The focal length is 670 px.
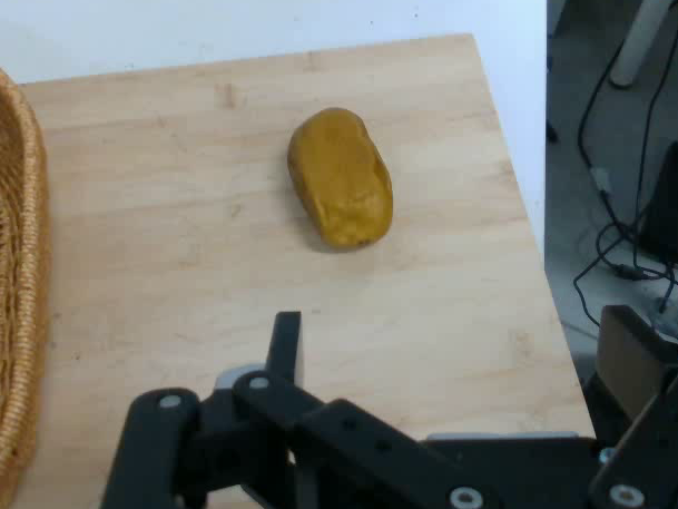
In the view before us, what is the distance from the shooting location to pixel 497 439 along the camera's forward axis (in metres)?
0.12

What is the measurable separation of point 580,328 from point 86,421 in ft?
3.55

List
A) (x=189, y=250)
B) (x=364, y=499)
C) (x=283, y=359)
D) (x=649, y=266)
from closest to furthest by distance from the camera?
(x=364, y=499) → (x=283, y=359) → (x=189, y=250) → (x=649, y=266)

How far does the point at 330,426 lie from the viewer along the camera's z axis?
114 mm

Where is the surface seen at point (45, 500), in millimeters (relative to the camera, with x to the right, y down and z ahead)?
(-152, 127, 351)

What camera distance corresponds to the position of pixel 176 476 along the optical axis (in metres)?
0.11

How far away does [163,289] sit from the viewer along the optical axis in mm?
409

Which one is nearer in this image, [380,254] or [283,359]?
[283,359]

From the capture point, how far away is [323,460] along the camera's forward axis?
0.370 feet

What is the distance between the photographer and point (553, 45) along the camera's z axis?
1.62m

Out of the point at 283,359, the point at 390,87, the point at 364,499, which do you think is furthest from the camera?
the point at 390,87

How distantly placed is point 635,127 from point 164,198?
1.34 metres

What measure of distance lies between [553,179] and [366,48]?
1.03m

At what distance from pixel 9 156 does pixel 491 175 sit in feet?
1.04

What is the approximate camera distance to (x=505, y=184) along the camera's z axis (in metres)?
0.45

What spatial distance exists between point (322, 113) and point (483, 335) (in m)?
0.17

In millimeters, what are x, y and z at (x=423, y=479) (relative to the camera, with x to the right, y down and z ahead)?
(12, 33, 98)

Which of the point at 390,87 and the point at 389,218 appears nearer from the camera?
the point at 389,218

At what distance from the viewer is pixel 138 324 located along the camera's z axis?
39.8cm

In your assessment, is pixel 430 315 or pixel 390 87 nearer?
pixel 430 315

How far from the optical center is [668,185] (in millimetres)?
1368

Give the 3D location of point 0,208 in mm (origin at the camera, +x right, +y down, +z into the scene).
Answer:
(-220, -30, 441)

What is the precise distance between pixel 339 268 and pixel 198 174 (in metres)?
0.12
